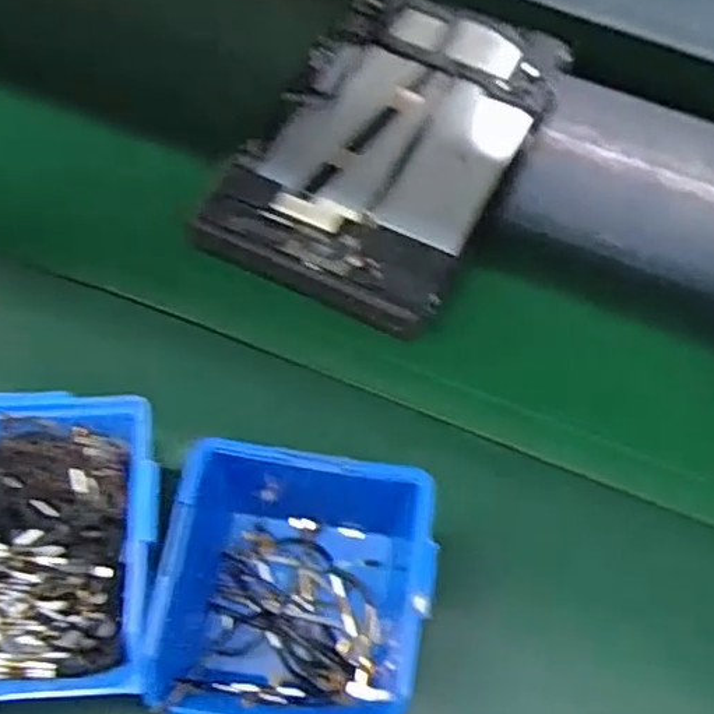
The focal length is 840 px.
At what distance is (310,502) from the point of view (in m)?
0.445

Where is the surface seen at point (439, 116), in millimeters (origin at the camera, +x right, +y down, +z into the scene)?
(55, -155, 579)

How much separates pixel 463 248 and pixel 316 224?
90mm

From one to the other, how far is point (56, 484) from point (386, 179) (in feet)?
0.917

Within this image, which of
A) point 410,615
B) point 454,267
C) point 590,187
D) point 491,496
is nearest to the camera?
point 410,615

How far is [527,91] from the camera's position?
1.929 feet

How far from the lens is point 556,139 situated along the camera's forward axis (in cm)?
58.2

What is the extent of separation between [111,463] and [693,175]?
0.424 m

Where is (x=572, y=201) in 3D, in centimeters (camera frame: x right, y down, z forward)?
(14.1, -10.0, 56.5)

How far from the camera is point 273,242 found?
52.6 cm

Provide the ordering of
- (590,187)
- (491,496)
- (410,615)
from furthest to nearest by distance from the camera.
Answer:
(590,187)
(491,496)
(410,615)

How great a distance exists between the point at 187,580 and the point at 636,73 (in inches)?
18.82

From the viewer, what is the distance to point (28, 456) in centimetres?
40.8

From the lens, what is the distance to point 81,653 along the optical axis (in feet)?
1.265

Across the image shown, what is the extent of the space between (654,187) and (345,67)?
22.2 centimetres

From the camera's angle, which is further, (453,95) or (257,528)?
(453,95)

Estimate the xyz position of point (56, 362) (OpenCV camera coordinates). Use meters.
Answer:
(-0.166, 0.004, 0.474)

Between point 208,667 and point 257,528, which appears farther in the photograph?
point 257,528

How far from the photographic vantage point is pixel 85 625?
15.48 inches

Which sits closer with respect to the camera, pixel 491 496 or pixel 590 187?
pixel 491 496

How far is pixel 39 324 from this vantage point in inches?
19.30

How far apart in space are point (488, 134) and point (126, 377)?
27.9cm

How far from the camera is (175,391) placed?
47.7 centimetres
